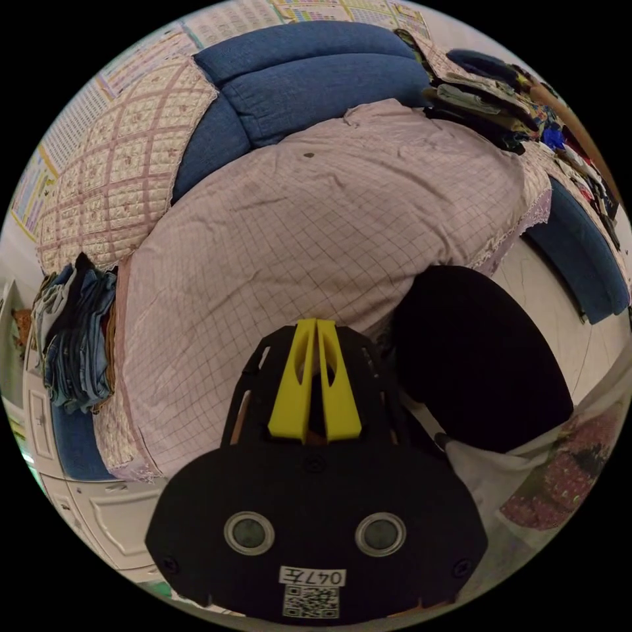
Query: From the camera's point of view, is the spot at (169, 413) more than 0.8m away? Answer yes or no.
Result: No.
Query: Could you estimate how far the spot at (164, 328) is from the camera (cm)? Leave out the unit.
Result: 39.5
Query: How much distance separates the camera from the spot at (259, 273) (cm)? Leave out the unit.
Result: 36.0
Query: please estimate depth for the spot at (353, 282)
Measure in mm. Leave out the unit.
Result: 308
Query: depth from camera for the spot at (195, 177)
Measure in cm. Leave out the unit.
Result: 60.2
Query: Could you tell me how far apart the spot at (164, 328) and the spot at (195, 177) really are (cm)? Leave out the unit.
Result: 76.3
